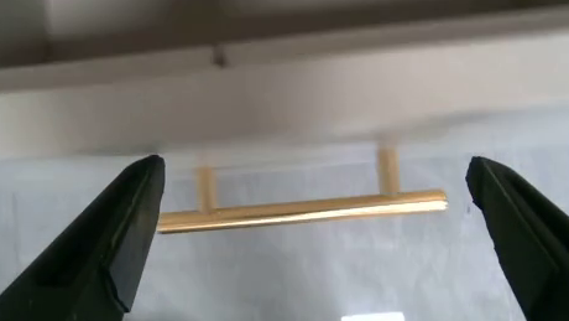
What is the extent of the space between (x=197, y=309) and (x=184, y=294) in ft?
0.046

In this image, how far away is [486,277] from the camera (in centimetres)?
28.0

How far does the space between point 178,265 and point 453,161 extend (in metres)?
0.210

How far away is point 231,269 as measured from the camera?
0.287 metres

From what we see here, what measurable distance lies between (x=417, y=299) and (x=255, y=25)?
0.225 m

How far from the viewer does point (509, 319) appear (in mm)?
278

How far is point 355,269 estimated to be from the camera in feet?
0.933

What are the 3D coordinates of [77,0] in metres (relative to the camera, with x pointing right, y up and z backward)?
(-0.147, 0.113, -0.289)

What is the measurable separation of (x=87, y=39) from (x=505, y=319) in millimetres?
358

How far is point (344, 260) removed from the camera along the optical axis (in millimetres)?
285

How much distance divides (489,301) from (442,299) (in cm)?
3.3

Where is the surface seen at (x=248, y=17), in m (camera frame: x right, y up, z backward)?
(-0.025, 0.099, -0.285)

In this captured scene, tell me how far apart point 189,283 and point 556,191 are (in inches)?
10.80

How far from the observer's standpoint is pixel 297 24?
28.5 centimetres

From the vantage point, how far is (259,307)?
0.938 ft

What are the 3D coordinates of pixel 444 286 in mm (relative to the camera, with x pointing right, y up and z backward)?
(114, -90, -281)

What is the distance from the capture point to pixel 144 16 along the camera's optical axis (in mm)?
287

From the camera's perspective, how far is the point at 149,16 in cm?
28.7
